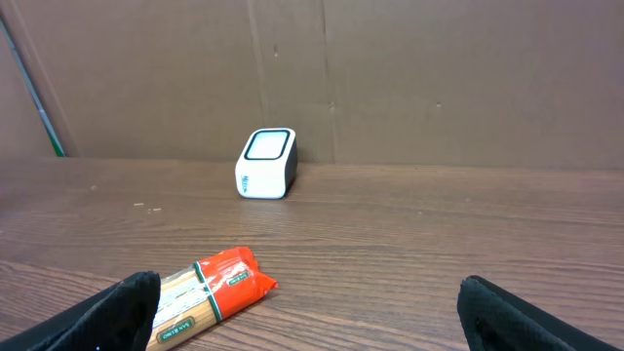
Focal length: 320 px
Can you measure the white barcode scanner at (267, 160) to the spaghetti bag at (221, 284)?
258 mm
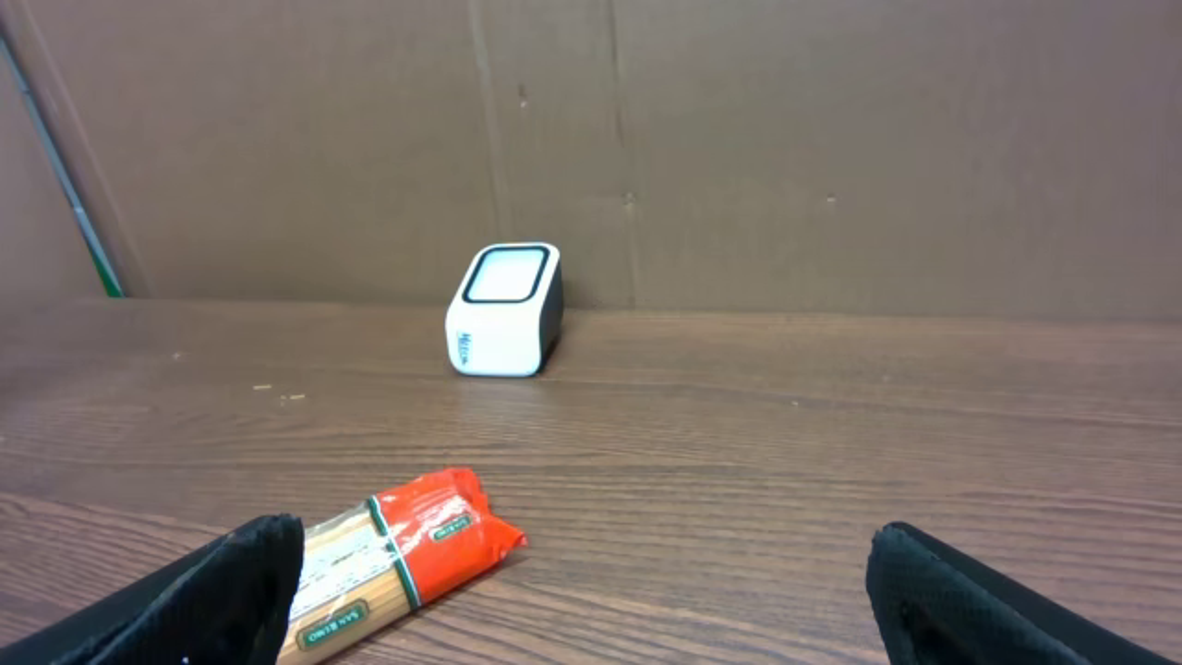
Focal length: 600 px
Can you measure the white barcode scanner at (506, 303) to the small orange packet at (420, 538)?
258 mm
